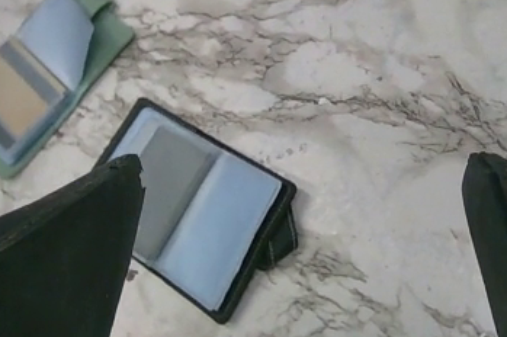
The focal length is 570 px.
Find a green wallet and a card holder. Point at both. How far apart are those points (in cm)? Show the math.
Green wallet: at (12, 103), depth ≈ 46.8 cm
Card holder: at (215, 220), depth ≈ 39.6 cm
Offset in the image plane ≈ 20.0 cm
Depth offset = 46.8 − 39.6 = 7.2 cm
Total distance = √(offset in the image plane² + depth offset²) = √(20.0² + 7.2²) = 21.3 cm
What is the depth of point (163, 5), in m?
0.489
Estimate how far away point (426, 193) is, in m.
0.385
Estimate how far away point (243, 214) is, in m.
0.390
